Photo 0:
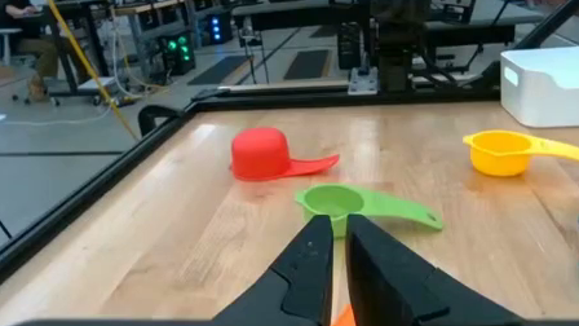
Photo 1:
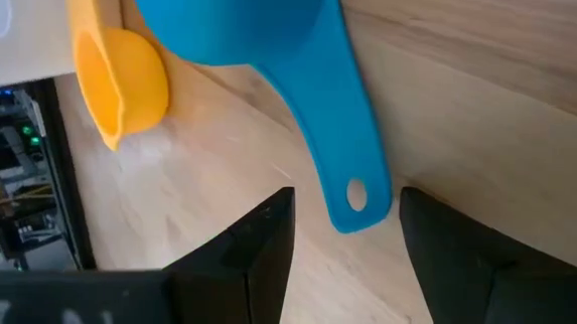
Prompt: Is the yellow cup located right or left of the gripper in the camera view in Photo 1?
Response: left

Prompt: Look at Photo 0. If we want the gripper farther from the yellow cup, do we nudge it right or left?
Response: left

